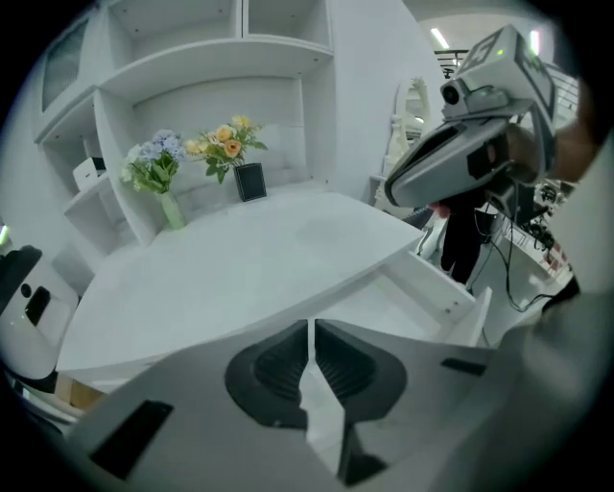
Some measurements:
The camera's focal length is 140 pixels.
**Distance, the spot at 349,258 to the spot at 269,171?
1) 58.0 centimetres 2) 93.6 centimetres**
1

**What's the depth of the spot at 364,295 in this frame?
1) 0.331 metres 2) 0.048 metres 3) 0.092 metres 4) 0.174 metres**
1

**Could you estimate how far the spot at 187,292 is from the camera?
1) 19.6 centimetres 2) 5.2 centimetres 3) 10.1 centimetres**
1

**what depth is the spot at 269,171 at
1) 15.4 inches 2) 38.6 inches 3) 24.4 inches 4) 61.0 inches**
3

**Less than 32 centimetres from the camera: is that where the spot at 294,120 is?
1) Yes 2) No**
2

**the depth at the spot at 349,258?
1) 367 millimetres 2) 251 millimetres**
2

